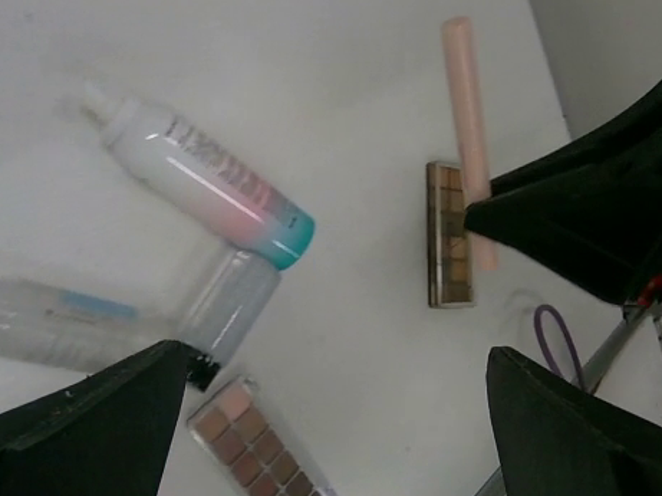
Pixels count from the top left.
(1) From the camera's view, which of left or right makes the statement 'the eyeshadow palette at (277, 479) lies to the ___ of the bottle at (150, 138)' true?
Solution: right
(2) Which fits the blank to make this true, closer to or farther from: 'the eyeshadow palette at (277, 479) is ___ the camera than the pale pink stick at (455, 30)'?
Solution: farther from
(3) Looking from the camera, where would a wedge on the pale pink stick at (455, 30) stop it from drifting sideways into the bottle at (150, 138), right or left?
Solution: left
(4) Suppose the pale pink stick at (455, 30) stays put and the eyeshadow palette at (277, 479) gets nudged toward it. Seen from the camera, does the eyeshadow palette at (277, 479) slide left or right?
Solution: right
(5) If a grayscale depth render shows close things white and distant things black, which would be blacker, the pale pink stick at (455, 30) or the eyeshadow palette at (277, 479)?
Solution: the eyeshadow palette
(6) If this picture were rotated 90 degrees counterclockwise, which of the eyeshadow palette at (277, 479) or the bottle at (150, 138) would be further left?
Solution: the bottle
